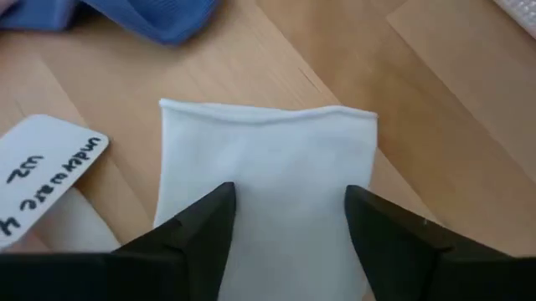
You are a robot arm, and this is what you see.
Must the end effector translate rightward to align with the handwritten paper label at (50, 175)? nope
Depth reading at the flat white cloth at (268, 159) in inches? Roughly is fine. Tell me briefly. Roughly 5 inches from the viewpoint.
